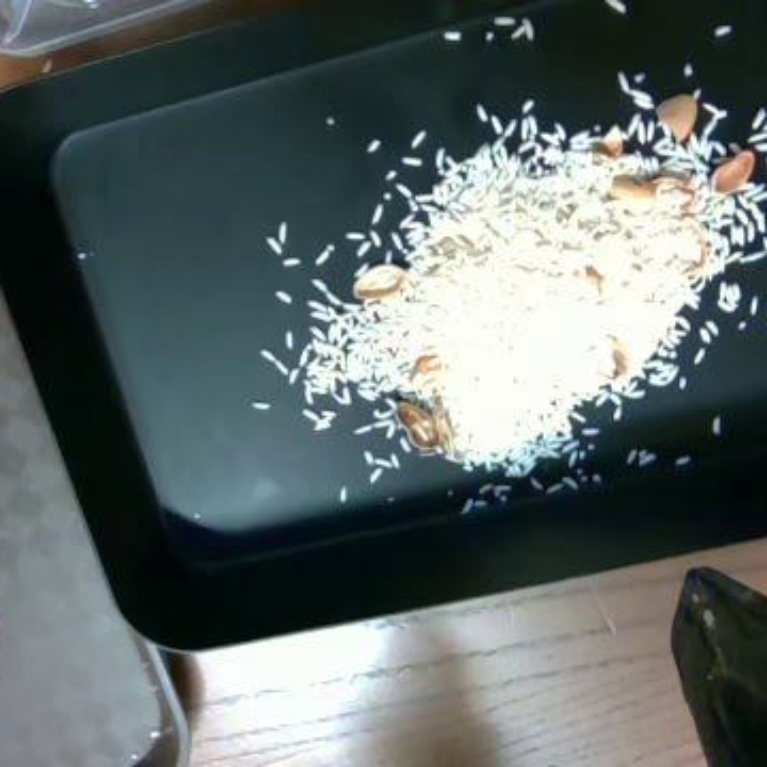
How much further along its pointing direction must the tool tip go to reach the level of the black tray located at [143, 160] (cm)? around 17.1 cm
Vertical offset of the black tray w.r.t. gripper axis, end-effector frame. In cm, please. 4.2 cm up
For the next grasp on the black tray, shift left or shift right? left
